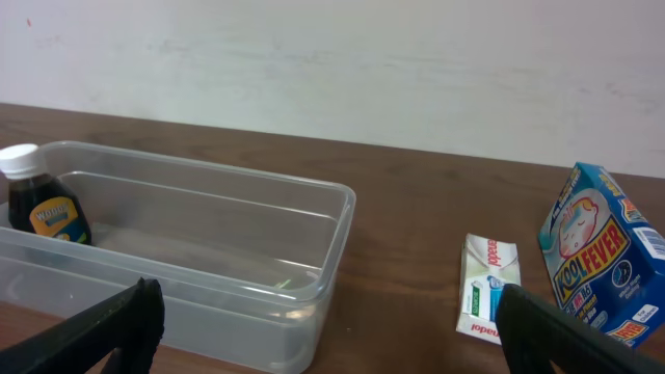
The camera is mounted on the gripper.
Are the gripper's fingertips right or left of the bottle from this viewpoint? right
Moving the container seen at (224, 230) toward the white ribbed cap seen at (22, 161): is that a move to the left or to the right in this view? left
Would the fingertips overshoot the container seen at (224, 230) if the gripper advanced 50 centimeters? Yes.
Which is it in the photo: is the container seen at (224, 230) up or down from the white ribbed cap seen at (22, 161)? down
